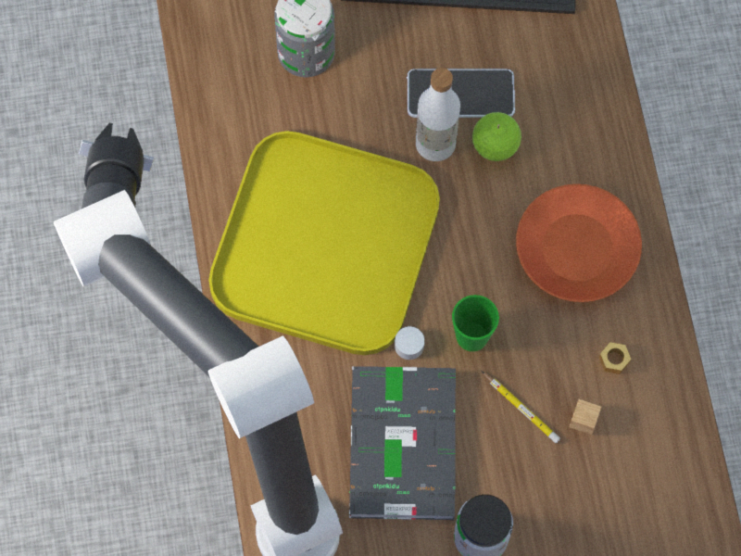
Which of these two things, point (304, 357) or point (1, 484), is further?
point (1, 484)

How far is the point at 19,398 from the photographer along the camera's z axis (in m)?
3.902

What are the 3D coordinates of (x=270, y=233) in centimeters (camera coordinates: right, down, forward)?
(-14.7, -6.5, 304.6)

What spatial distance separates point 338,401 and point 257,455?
42.9cm

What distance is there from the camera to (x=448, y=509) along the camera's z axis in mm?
2888

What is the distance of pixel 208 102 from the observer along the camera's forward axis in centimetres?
311.8

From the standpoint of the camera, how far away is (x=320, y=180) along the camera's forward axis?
3.074 m

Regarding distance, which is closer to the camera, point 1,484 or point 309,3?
point 309,3

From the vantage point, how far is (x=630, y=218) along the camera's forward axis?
9.962 ft

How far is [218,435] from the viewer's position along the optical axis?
3882mm

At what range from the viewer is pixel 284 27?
118.10 inches

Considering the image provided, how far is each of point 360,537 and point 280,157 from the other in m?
0.585

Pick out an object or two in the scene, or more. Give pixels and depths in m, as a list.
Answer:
- cup (474, 322): 3.001 m
- book (403, 443): 2.919 m

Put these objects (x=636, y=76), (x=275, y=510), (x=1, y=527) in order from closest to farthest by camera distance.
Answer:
(x=275, y=510) < (x=1, y=527) < (x=636, y=76)

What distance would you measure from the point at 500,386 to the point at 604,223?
29.7 cm

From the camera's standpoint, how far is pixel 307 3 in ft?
9.878

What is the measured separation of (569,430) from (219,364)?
705 millimetres

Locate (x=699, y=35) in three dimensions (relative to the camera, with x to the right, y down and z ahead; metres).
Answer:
(0.660, -0.486, 4.161)
